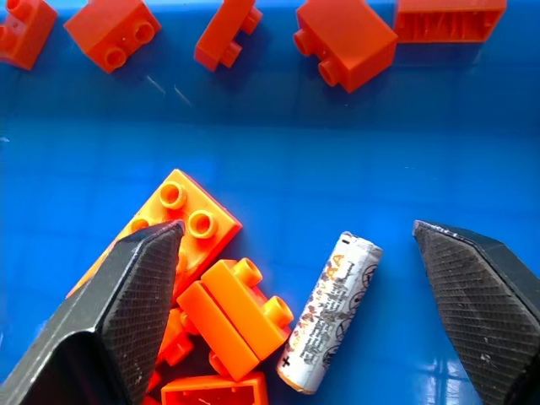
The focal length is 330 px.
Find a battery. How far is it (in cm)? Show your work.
Location: (338, 293)
Edges: (292, 386), (363, 240)
Apparent span = sqrt((363 - 292)**2 + (386 - 240)**2) = 162 px
Actual span ~ 4.7 cm
Depth = focal length * actual span / apparent span = 330 * 4.7 / 162 = 9.6 cm
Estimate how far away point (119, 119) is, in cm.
14.5
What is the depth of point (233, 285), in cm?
10.2
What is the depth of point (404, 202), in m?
0.111
